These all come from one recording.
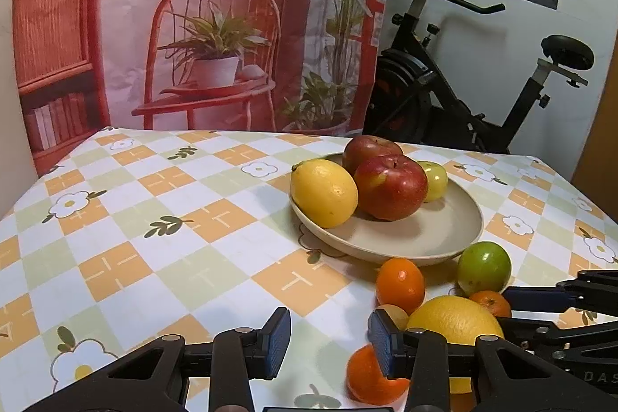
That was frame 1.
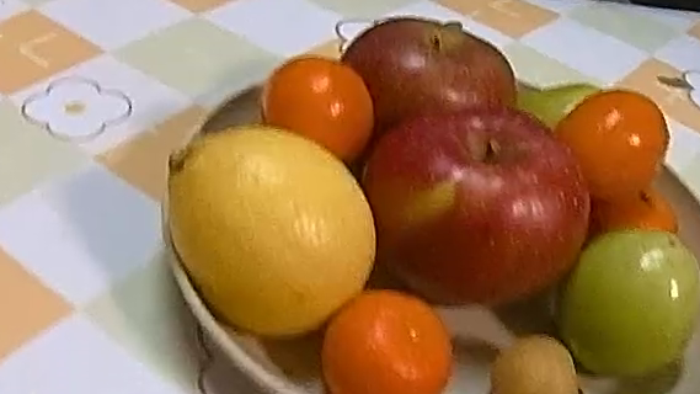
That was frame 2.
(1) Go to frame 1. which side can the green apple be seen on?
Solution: Right
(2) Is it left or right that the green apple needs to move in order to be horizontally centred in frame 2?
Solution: Left
